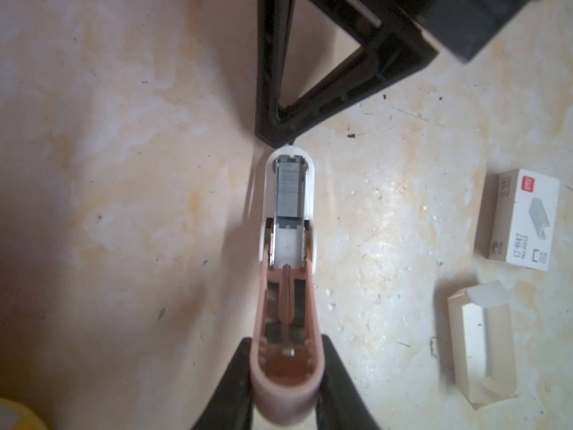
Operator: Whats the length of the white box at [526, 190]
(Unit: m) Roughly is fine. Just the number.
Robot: 0.05
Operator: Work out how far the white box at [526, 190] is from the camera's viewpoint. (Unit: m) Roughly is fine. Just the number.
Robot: 0.15
